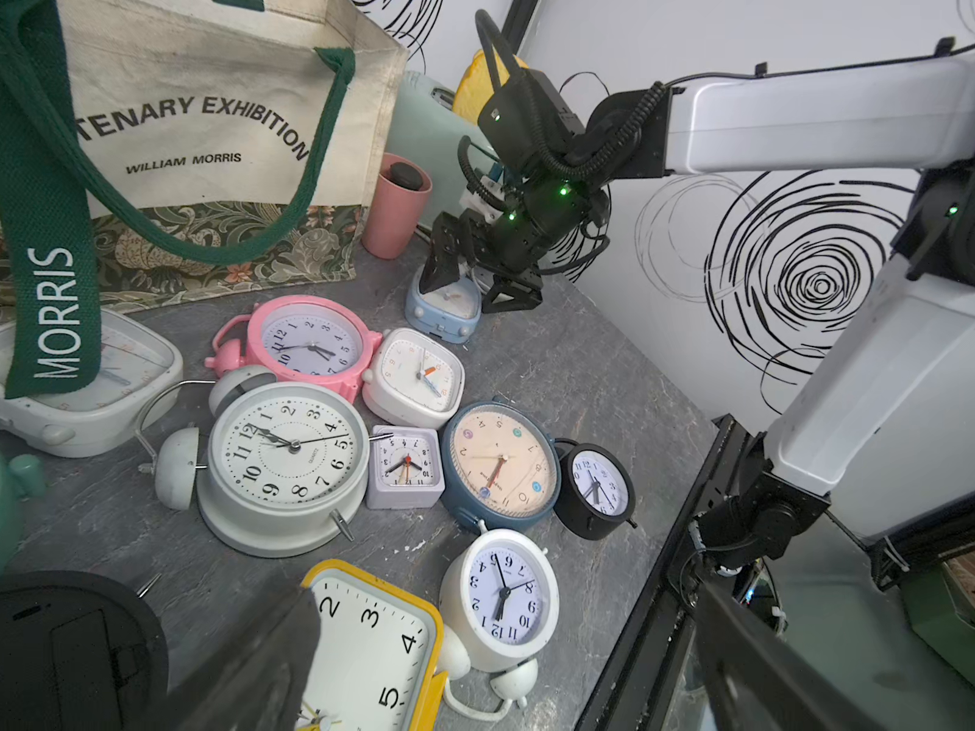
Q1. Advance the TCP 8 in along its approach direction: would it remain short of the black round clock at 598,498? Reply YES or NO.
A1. YES.

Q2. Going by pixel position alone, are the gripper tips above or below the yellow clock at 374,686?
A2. In the photo, the gripper tips are above the yellow clock at 374,686.

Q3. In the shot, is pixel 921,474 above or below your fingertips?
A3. Pixel 921,474 appears above the fingertips in the shot.

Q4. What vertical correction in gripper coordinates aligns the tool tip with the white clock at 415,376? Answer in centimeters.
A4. It's 10.3 cm down in the gripper's frame.

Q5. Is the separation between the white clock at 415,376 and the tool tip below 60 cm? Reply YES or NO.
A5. YES.

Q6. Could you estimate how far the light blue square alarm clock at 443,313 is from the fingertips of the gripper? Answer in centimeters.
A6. Approximately 41.5 cm.

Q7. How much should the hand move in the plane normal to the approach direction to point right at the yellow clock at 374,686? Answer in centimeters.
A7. Go 8.0 cm left and 18.2 cm down.

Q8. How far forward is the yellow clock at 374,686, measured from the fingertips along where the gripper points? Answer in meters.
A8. 0.077 m ahead.

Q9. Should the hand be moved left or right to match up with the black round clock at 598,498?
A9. Right!

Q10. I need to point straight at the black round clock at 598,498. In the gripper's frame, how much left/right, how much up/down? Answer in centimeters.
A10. It's 9.3 cm right and 21.0 cm down.

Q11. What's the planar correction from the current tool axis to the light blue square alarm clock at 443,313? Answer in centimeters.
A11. Go 7.5 cm left and 7.6 cm down.

